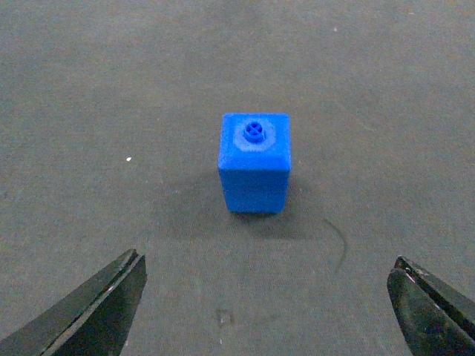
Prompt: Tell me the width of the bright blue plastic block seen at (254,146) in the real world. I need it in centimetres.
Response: 4.6

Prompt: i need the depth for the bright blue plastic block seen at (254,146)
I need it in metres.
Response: 0.195

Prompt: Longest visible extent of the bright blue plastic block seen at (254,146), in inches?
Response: 3.0

